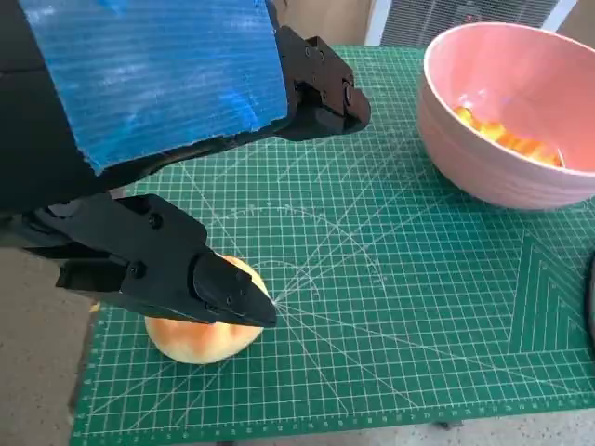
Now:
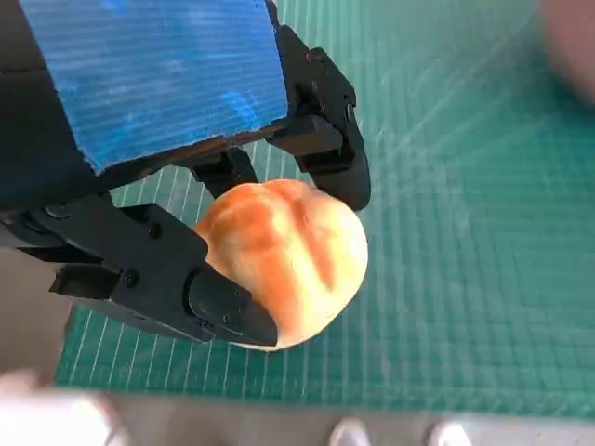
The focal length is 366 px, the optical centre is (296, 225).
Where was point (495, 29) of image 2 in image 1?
[405, 115]
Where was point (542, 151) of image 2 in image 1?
[442, 212]
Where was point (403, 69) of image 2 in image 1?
[338, 148]
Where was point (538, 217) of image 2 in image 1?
[442, 262]
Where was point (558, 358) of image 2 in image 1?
[460, 365]
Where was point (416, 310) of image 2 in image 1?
[362, 340]
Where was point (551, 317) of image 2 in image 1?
[455, 336]
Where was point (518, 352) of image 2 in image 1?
[434, 364]
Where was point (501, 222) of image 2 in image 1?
[417, 268]
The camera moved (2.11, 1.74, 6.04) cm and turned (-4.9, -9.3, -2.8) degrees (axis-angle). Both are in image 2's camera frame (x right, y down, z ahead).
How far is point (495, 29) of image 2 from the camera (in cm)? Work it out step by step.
Match in image 1: (405, 115)
Lens distortion: small
With the camera's turn undone = (405, 115) rotated by (4.9, 9.3, 2.8) degrees = (485, 79)
Shift in y = 79 - 29 = 50 px
Pixels from centre = 79 - 225 = -146 px
Depth = (focal length * move down - pixels from centre * move ahead) / shift = (366 * 1.74 - (-146) * 6.04) / 50 = (636.84 - (-881.84)) / 50 = 1518.68 / 50 = 30.4 cm
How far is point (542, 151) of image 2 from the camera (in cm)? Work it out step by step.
Match in image 1: (442, 212)
Lens distortion: small
With the camera's turn undone = (442, 212) rotated by (4.9, 9.3, 2.8) degrees = (519, 187)
Shift in y = 187 - 151 = 36 px
Pixels from centre = 187 - 225 = -38 px
Depth = (focal length * move down - pixels from centre * move ahead) / shift = (366 * 1.74 - (-38) * 6.04) / 36 = (636.84 - (-229.52)) / 36 = 866.36 / 36 = 24.1 cm
